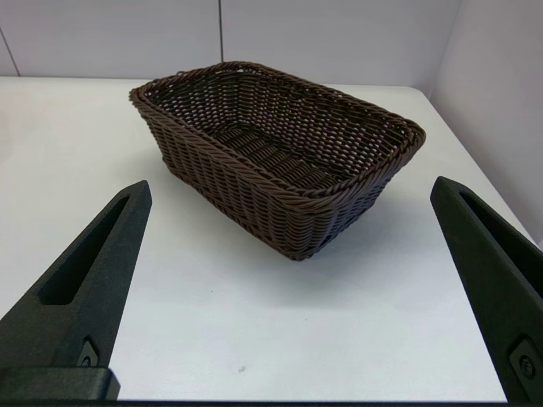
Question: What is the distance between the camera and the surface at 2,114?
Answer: 0.580 metres

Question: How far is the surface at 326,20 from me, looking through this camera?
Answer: 0.627 metres

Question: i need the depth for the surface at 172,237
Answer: 0.361 metres

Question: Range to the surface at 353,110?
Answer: 0.405 metres

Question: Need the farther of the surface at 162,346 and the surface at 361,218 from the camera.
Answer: the surface at 361,218

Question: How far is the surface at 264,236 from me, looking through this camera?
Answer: 0.347 metres

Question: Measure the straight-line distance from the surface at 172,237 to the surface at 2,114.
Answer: 0.446 metres

